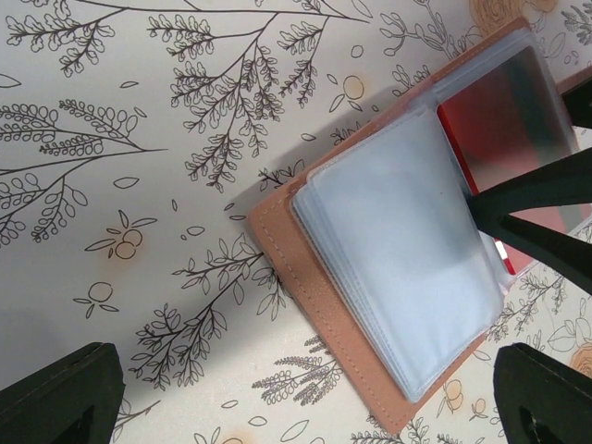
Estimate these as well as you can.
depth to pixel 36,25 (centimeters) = 10.2
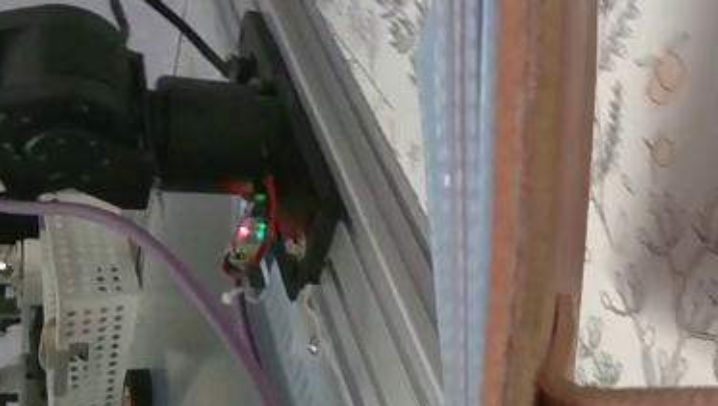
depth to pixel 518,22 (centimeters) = 6.5
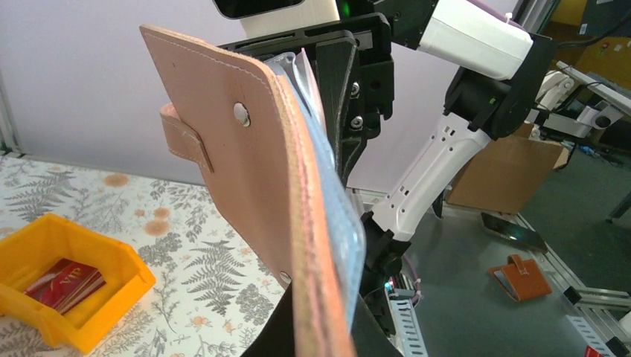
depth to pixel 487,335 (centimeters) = 55.2
